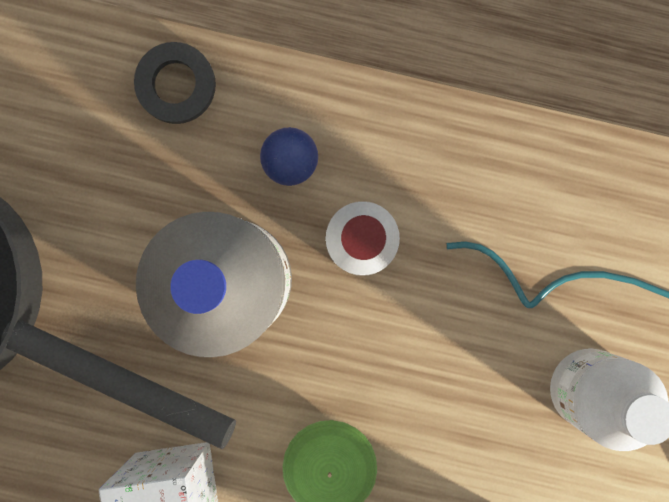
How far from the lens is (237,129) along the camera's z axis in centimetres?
120.5

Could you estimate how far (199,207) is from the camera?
120.4cm

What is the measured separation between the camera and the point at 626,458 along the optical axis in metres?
1.204

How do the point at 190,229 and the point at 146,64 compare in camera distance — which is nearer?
the point at 190,229

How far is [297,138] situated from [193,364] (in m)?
0.187

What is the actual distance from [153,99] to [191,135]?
42 millimetres

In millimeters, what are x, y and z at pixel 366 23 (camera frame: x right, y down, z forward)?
(37, -261, 1849)

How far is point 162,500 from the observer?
101.3cm

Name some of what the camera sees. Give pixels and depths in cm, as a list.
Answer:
- bottle (362, 238): 106.8 cm

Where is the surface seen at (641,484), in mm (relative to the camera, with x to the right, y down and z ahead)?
(230, 175, 1204)

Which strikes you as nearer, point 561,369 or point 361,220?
point 361,220

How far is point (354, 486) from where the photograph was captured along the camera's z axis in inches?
45.08

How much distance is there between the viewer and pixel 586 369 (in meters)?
1.092

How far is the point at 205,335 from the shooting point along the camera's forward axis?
944 millimetres

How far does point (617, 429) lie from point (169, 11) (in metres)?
0.984

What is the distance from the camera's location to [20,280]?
110.9 centimetres

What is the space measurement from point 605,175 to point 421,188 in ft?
0.450

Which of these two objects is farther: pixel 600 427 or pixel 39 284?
pixel 39 284
